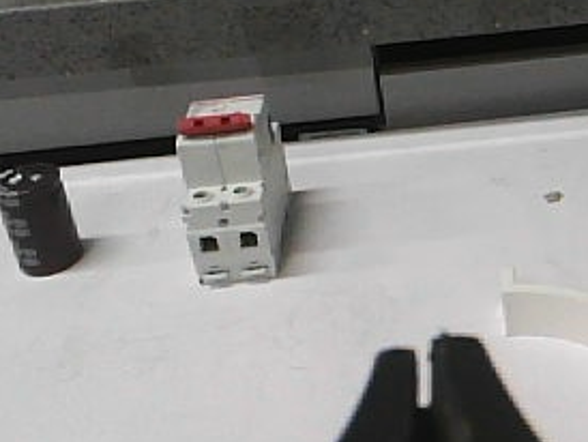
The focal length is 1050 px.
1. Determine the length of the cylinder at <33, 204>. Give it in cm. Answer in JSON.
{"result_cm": 5.2}
